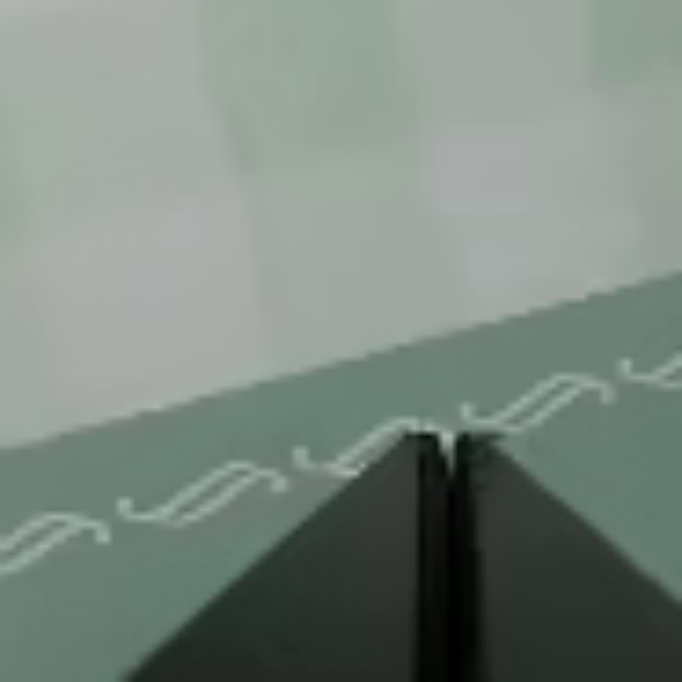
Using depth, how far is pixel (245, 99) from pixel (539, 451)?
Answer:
3.6 inches
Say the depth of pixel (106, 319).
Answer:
13.1 inches
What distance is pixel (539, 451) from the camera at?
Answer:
13.9 inches
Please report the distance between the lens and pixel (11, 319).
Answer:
12.9 inches
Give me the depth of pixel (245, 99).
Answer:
13.2 inches
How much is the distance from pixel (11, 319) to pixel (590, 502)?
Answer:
4.7 inches
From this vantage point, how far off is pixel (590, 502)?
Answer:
14.1 inches
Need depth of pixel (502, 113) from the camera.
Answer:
13.6 inches
